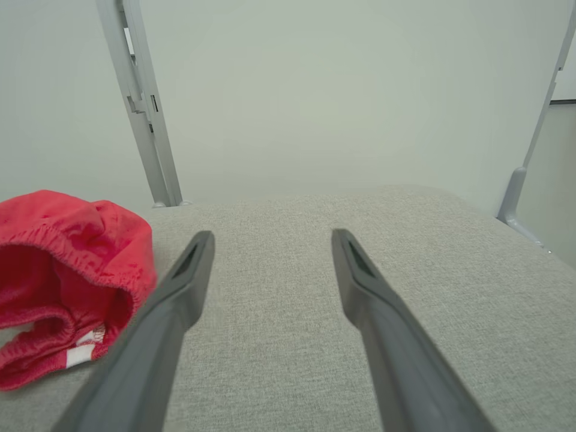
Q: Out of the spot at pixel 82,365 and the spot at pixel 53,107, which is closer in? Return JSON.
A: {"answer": "spot at pixel 82,365"}
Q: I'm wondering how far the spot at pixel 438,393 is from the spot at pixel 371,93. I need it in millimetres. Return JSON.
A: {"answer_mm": 740}
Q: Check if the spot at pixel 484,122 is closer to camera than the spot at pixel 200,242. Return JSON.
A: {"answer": false}
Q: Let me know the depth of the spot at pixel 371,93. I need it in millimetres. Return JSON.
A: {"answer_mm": 705}
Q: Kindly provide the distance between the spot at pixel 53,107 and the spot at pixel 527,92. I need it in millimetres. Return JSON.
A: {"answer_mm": 1136}
